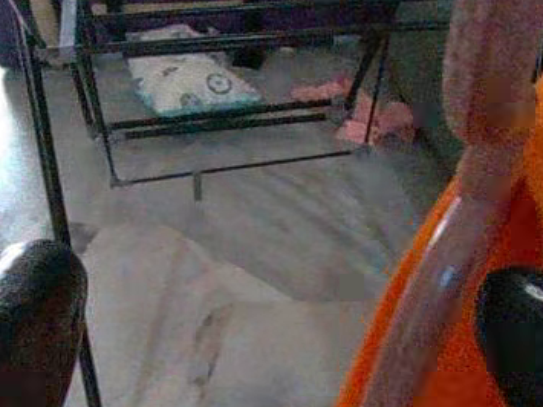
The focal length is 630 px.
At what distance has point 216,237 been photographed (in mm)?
1072

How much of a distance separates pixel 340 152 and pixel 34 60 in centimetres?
75.3

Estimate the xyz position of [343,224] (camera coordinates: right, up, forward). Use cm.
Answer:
(12.6, -3.8, 110.7)

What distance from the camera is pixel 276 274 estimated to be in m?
1.019

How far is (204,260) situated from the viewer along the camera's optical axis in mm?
1034

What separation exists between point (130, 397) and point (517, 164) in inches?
33.10

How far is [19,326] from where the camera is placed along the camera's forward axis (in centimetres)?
7.3

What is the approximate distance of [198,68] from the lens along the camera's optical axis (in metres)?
1.256

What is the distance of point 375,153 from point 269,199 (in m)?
0.252

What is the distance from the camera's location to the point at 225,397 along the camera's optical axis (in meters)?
0.860

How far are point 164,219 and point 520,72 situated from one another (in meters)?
1.045

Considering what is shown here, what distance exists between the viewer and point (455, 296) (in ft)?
0.315

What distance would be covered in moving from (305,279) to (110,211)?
0.372 meters

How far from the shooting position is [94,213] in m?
1.103

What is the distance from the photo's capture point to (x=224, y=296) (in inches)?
38.74

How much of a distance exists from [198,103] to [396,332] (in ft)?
3.868

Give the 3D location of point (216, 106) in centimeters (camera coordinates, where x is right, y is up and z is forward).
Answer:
(-11.2, 19.3, 126.5)

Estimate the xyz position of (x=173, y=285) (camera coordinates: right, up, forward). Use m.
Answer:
(-0.159, -0.133, 0.994)
